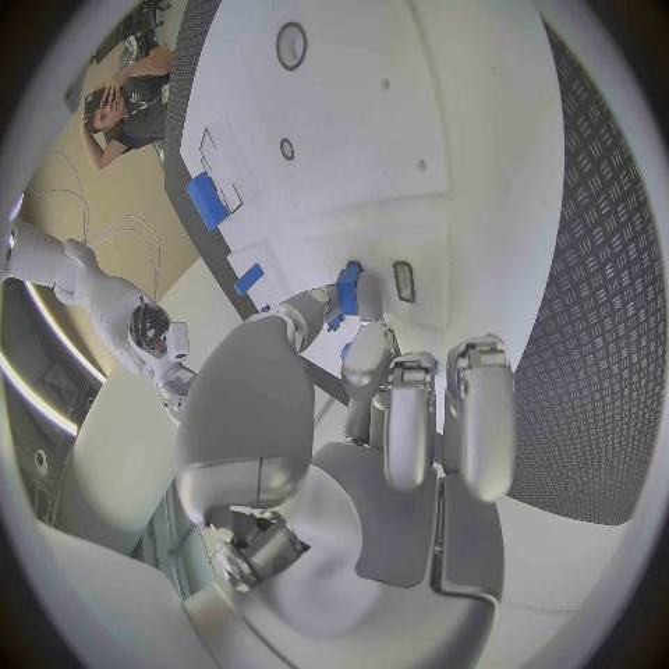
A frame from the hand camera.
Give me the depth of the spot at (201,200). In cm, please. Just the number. 17.0
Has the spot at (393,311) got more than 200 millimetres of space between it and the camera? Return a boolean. False
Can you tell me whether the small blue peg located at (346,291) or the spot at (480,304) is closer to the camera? spot at (480,304)
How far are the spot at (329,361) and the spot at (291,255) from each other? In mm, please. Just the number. 171
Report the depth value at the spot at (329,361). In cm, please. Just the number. 31.3
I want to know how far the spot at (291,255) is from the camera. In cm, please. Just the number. 17.5
